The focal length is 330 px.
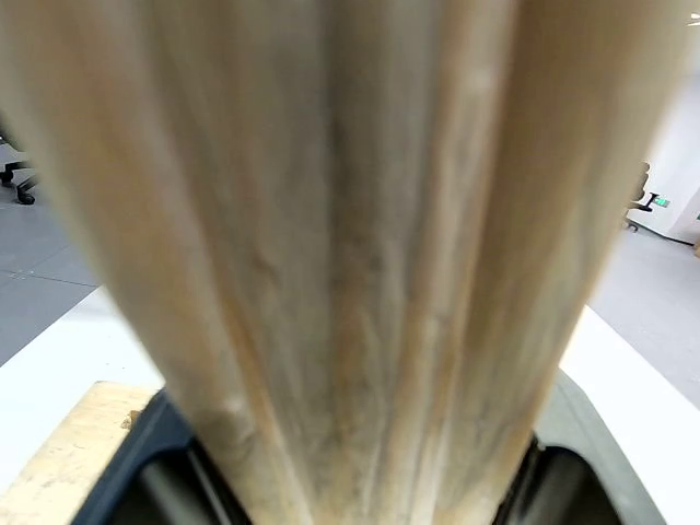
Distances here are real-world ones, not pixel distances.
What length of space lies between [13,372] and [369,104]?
352 mm

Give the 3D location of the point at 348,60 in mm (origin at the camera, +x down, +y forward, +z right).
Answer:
(-25, 38, -2)

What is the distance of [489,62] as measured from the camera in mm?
38

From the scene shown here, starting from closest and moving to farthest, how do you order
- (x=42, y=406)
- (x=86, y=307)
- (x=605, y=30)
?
(x=605, y=30) → (x=42, y=406) → (x=86, y=307)

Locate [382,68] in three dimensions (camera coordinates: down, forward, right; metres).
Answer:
(-0.024, 0.038, 0.002)

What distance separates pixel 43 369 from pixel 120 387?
6.7 centimetres

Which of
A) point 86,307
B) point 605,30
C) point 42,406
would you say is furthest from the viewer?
point 86,307

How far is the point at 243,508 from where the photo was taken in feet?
0.200

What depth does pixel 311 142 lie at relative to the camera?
0.134ft

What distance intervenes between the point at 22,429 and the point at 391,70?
0.314 metres

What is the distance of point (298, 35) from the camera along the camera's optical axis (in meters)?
0.037

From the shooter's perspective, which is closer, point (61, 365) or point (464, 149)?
point (464, 149)

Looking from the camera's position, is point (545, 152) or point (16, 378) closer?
point (545, 152)

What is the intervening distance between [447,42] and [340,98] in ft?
0.043

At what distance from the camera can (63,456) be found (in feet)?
0.672

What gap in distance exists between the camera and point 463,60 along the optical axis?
0.123 feet

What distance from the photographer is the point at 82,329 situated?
298 mm

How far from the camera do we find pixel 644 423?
1.109ft

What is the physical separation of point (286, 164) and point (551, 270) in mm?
38

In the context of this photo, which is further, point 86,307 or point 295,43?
point 86,307

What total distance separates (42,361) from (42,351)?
12mm

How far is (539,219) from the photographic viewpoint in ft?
0.142

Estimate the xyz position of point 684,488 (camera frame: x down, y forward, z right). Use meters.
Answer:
(0.182, 0.275, 0.275)
